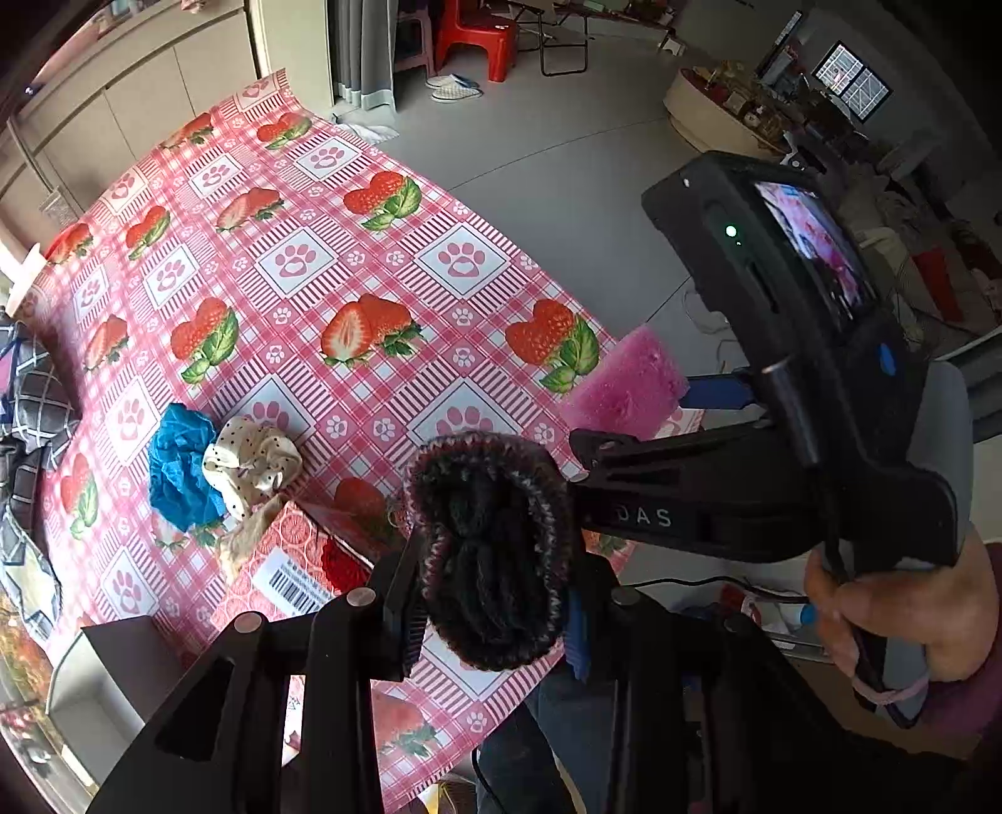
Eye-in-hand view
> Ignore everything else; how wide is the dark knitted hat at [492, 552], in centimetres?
3.6
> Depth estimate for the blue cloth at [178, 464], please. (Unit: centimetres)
22.6
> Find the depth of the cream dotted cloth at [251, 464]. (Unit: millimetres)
246
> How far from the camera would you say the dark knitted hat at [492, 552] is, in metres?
0.080
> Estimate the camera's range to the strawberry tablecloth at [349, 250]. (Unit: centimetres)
34.7
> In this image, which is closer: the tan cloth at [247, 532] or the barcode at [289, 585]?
barcode
